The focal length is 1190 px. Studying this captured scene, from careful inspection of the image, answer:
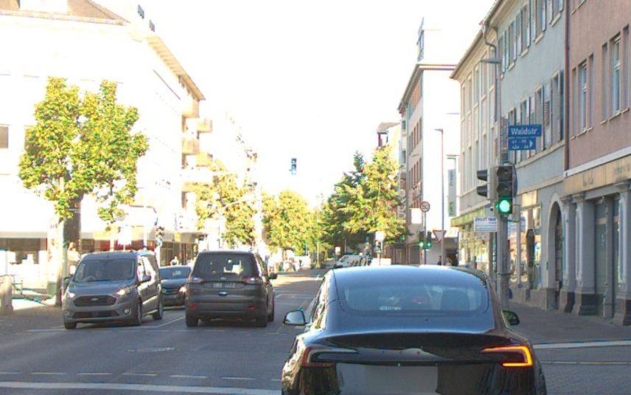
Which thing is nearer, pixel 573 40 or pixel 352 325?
pixel 352 325

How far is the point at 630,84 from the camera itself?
2789 centimetres

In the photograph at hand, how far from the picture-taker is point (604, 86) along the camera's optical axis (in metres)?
30.4

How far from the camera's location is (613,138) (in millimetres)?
29263

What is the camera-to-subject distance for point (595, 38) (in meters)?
31.4

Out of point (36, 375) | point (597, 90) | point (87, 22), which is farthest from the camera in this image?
point (87, 22)

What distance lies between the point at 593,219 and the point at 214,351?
1583cm

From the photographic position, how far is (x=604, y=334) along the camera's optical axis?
24.0m

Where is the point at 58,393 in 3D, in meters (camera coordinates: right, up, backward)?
(-2.91, -2.12, -13.60)

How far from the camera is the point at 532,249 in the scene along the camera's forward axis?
144 ft

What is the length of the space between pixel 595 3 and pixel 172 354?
57.2 ft

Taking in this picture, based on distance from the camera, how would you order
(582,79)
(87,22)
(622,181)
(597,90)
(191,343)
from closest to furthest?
(191,343) → (622,181) → (597,90) → (582,79) → (87,22)

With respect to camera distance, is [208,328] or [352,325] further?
[208,328]

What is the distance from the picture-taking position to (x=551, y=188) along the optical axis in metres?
37.6

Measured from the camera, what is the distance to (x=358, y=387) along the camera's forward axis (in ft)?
24.6

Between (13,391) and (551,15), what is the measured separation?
27241mm

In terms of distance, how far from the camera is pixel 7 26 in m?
79.1

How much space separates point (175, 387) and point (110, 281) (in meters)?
15.6

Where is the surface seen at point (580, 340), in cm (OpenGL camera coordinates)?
(501, -258, -2220)

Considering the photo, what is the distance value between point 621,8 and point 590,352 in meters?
11.6

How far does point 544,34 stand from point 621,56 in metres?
10.7

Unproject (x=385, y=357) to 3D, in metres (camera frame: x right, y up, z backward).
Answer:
(0.44, -0.95, -7.39)

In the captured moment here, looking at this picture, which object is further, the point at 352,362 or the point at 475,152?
the point at 475,152
